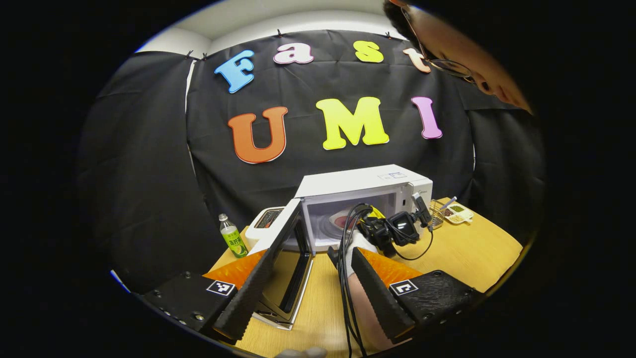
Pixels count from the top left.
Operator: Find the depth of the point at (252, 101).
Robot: approximately 63.0 cm
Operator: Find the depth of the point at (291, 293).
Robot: approximately 25.3 cm
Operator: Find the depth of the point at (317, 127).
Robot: approximately 67.7 cm
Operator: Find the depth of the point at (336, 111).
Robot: approximately 66.6 cm
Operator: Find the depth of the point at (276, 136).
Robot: approximately 67.0 cm
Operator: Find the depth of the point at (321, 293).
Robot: approximately 29.6 cm
